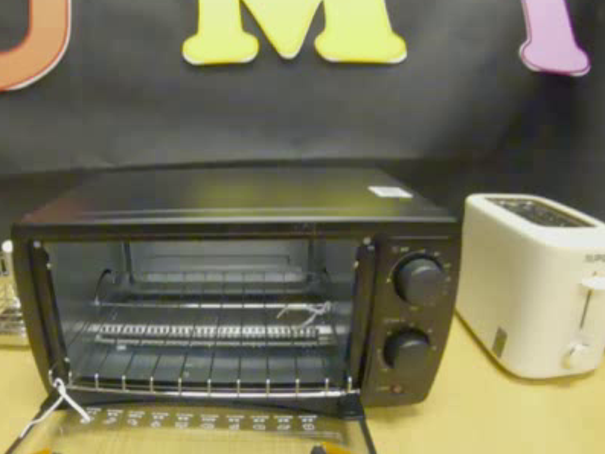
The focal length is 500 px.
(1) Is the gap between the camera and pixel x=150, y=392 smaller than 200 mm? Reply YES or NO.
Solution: NO
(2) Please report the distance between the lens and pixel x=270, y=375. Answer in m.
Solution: 0.388 m.
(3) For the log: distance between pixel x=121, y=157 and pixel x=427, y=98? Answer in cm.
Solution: My estimate is 48.1 cm.
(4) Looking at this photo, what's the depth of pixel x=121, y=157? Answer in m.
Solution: I'd say 0.699 m.
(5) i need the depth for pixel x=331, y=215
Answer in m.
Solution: About 0.342 m.
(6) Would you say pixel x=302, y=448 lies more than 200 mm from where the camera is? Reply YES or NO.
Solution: YES
